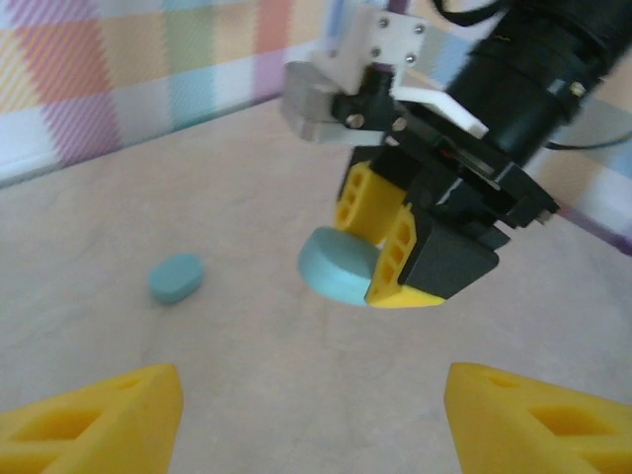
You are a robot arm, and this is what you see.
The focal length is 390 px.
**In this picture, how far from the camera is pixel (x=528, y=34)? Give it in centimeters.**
The camera is 17 cm from pixel (x=528, y=34).

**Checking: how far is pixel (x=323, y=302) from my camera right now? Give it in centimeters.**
44 cm from the camera.

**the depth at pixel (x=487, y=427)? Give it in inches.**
The camera is 3 in from pixel (x=487, y=427).

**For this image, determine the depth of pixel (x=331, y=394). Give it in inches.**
14 in from the camera.

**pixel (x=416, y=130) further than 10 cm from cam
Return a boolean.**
true

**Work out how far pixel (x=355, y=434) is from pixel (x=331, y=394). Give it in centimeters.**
I get 4 cm.

